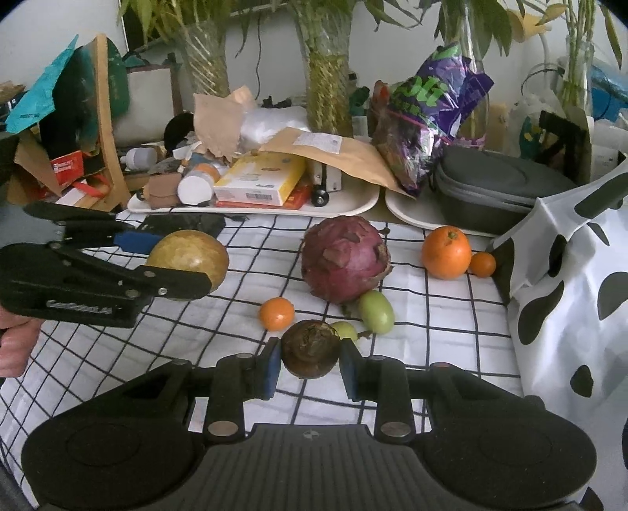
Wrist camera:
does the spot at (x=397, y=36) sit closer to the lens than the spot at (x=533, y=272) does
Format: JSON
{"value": false}
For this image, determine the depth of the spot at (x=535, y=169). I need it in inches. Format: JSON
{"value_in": 11.2}
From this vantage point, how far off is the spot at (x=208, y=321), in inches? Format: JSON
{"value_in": 10.5}
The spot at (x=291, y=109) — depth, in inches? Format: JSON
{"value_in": 19.4}
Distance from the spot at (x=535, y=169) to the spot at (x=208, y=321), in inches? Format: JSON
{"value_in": 17.0}
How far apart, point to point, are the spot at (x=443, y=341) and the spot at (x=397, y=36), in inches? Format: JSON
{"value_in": 35.8}
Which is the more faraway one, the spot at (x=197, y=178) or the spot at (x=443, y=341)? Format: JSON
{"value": "spot at (x=197, y=178)"}
